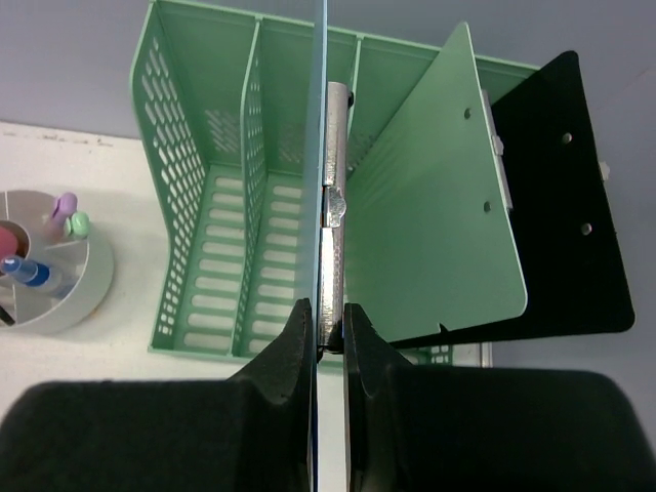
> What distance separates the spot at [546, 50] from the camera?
37.0 centimeters.
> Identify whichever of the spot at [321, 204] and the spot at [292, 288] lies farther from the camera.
The spot at [292, 288].
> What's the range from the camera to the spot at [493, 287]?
26.0 centimeters.
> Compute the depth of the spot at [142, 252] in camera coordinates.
51.6 centimeters.
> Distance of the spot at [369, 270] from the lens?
46.9 centimeters.
